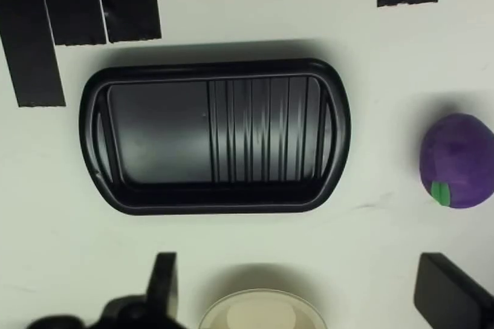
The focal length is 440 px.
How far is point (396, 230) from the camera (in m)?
0.50
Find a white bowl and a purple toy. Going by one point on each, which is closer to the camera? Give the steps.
White bowl: pixel (262, 320), depth ≈ 57.4 cm
Purple toy: pixel (463, 159), depth ≈ 39.2 cm
Depths: 39.2 < 57.4
Closer: purple toy
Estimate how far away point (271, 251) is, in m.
0.53
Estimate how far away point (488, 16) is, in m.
0.38
